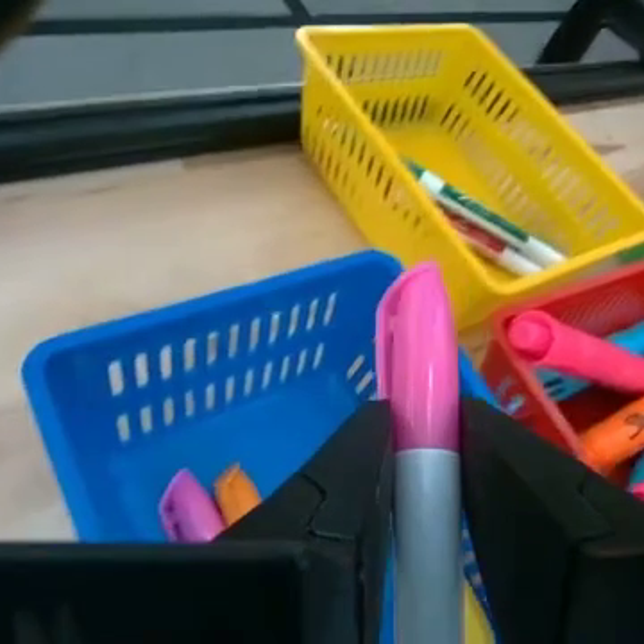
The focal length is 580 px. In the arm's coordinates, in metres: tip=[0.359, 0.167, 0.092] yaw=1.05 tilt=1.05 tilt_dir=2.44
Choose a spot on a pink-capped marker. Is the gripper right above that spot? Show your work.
Pink-capped marker: pixel (419, 421)
Spot straight below the gripper: (429, 428)
Offset right in the image ≈ -0.006 m
Offset up in the image ≈ -0.004 m
Image right, in the arm's axes = (cos(yaw), sin(yaw)) = (cos(1.05), sin(1.05)) = (0.498, 0.867)
Image up, in the arm's axes = (-sin(yaw), cos(yaw)) = (-0.867, 0.498)
Move = offset right × image right + offset up × image up = -0.006 × (0.498, 0.867) + (-0.004) × (-0.867, 0.498) = (0.000, -0.007) m
Target = tip + move = (0.359, 0.167) + (0.000, -0.007) = (0.359, 0.160) m
Distance to move = √(0.000² + (-0.007)²) = 0.007 m
Lined up (within 0.02 m)? 0.007 < 0.02, so yes
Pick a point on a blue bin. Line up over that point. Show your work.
Blue bin: pixel (186, 387)
Spot straight below the gripper: (429, 428)
Offset right in the image ≈ -0.050 m
Offset up in the image ≈ 0.044 m
Image right, in the arm's axes = (cos(yaw), sin(yaw)) = (cos(1.05), sin(1.05)) = (0.498, 0.867)
Image up, in the arm's axes = (-sin(yaw), cos(yaw)) = (-0.867, 0.498)
Move = offset right × image right + offset up × image up = -0.050 × (0.498, 0.867) + 0.044 × (-0.867, 0.498) = (-0.063, -0.021) m
Target = tip + move = (0.359, 0.167) + (-0.063, -0.021) = (0.296, 0.146) m
Distance to move = √((-0.063)² + (-0.021)²) = 0.066 m
Already lined up (within 0.02 m)? 0.066 ≥ 0.02, so no
